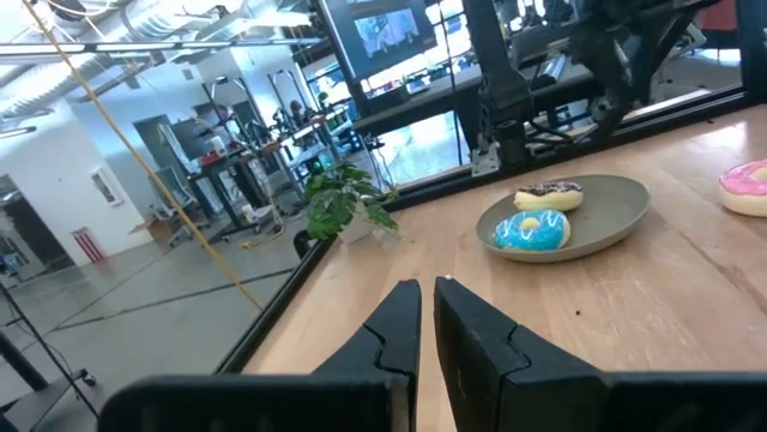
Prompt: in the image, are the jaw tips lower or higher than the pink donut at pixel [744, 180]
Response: Lower.

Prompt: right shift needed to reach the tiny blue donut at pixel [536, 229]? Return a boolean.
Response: True

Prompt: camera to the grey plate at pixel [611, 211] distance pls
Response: Approx. 44.5 centimetres.

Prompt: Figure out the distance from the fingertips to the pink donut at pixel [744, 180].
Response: Approx. 43.2 centimetres.

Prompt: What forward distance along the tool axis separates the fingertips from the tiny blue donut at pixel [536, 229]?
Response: Approx. 30.7 centimetres.

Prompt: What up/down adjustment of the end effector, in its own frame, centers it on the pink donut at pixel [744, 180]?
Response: Down 3.6 centimetres.

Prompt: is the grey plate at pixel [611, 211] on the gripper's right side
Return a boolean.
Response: True

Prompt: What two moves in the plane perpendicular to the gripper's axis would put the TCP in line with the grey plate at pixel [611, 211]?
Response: Right 24.9 centimetres; down 8.7 centimetres.

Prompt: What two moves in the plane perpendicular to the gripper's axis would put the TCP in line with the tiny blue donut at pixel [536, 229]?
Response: Right 15.6 centimetres; down 10.2 centimetres.

